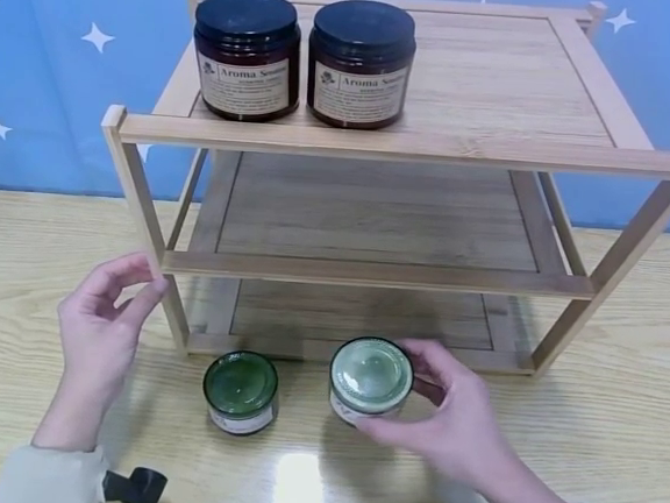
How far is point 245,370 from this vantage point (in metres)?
0.461

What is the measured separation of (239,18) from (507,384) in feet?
1.406

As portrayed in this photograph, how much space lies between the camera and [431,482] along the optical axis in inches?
18.38

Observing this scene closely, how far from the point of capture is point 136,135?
0.305 m

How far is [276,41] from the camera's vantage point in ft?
0.961

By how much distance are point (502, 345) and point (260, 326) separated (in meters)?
0.238

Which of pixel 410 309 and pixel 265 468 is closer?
pixel 265 468

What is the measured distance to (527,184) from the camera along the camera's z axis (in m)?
0.507

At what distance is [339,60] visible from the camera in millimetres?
295

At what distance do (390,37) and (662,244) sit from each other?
0.546 m

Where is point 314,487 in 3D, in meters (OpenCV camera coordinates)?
(-0.017, 0.209, 0.462)

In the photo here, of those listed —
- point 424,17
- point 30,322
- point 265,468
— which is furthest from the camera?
point 30,322

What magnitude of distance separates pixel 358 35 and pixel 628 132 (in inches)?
7.16

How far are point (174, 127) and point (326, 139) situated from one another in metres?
0.087

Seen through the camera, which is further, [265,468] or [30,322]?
[30,322]

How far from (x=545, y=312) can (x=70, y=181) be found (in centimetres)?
58.2

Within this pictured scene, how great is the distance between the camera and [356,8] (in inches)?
11.86

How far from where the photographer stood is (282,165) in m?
0.500

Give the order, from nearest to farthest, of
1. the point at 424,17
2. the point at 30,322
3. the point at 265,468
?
the point at 424,17 → the point at 265,468 → the point at 30,322

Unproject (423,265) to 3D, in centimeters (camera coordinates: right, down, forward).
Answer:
(6.9, 1.1, 43.9)

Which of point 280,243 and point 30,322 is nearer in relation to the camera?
point 280,243

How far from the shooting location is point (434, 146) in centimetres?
31.4

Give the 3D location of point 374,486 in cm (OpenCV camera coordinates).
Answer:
(3.2, 20.9, 46.4)
